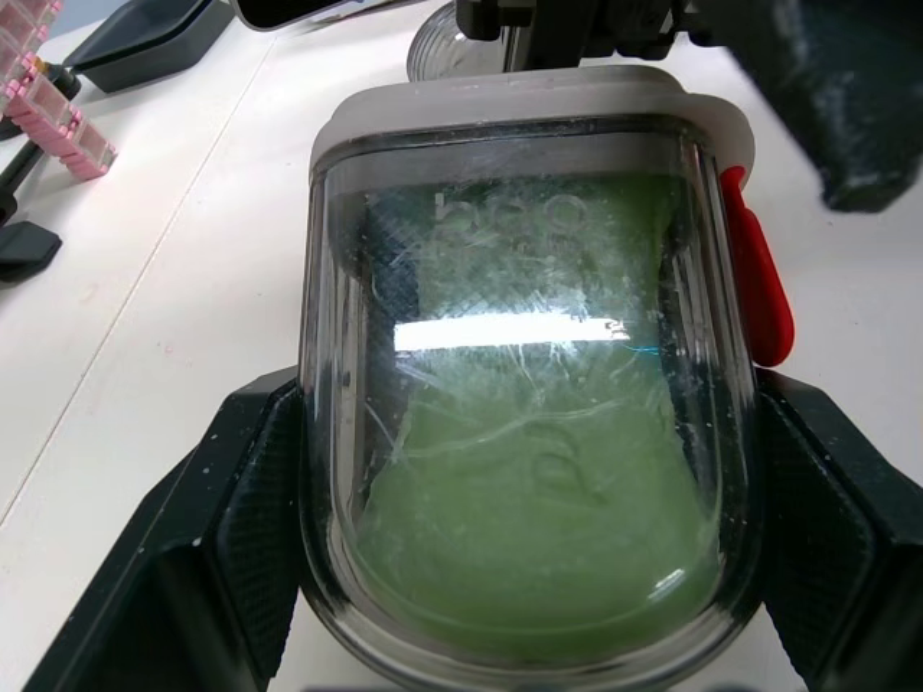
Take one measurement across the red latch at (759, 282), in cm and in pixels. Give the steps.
Actual span ≈ 3.2 cm
Opposite edges: (734, 168), (778, 365)
Apparent span = √((778 − 734)² + (365 − 168)²) = 202 px
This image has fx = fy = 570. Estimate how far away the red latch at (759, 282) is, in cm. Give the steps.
Distance = focal length × actual span ÷ apparent span = 570 × 3.2 ÷ 202 = 9.0 cm
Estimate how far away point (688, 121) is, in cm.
8.2
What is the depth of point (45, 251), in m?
0.280
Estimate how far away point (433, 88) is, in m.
0.083
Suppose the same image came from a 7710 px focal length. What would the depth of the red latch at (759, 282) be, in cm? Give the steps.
Distance = focal length × actual span ÷ apparent span = 7710 × 3.2 ÷ 202 = 122.1 cm
